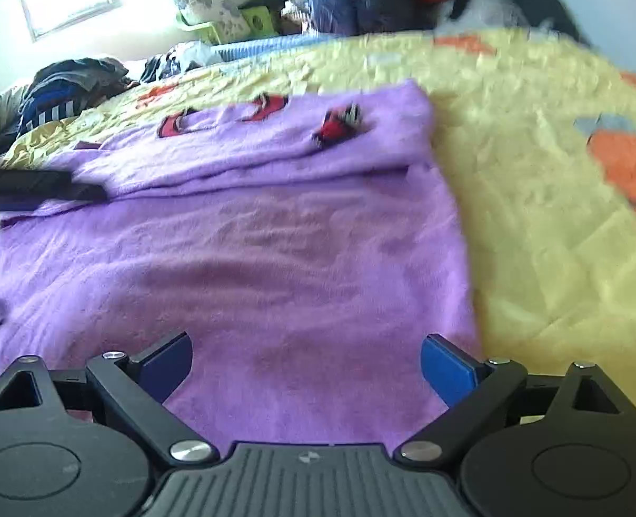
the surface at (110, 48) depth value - 73.1 inches.
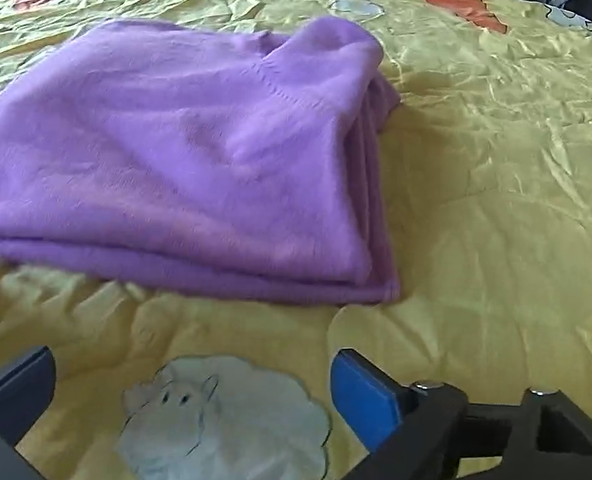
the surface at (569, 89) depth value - 16.8 inches.
